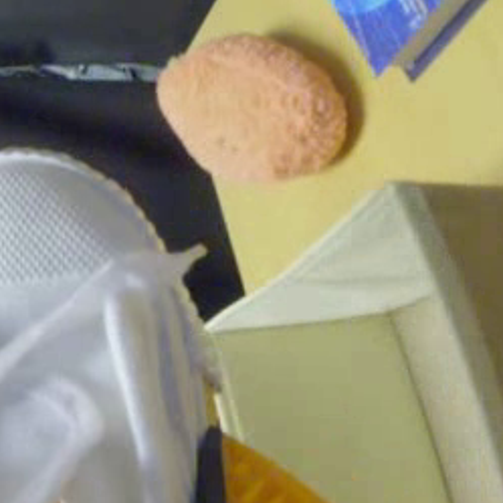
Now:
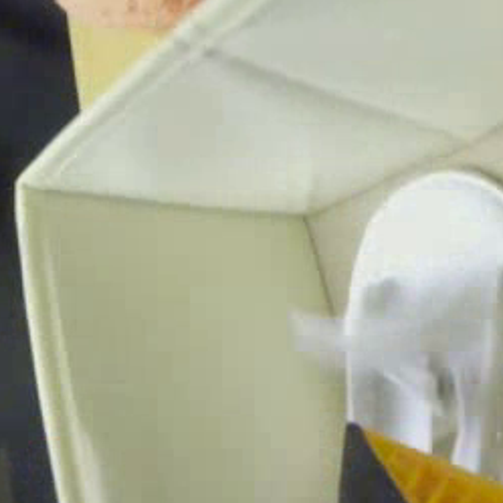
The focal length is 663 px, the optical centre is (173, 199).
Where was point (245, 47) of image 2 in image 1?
[310, 274]
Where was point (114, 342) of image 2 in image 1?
[266, 422]
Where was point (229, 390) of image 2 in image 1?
[339, 444]
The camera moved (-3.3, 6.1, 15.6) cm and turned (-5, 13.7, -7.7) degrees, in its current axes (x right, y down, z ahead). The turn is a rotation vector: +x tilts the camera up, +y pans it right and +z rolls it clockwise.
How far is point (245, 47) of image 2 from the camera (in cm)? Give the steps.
In image 1: (310, 274)
Lens distortion: too large to triangulate
Depth ~ 16.3 cm
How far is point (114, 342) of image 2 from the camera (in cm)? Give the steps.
In image 1: (266, 422)
Lens distortion: too large to triangulate
Depth ~ 21.7 cm
